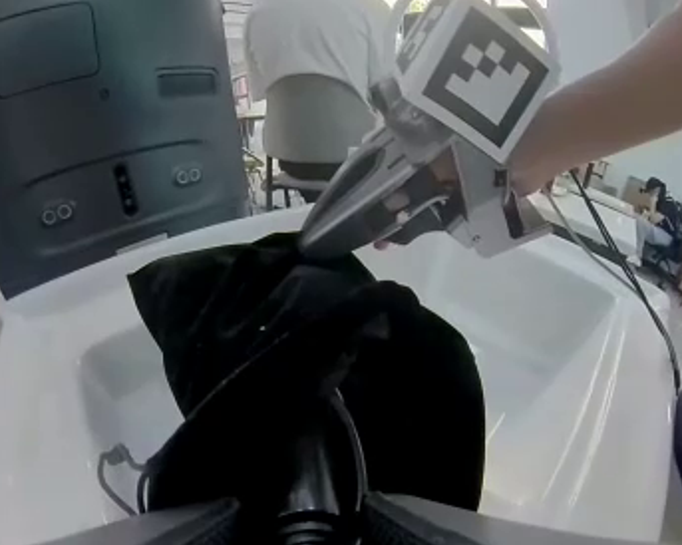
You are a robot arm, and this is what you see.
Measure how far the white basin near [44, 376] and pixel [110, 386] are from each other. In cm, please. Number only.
5.9
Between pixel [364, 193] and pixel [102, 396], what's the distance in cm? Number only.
25.7
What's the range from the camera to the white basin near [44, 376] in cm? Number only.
15.2
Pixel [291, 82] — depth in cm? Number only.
87.0
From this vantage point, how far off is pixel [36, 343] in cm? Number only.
18.0
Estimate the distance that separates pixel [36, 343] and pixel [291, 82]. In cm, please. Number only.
94.0
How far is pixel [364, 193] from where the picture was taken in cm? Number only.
19.8
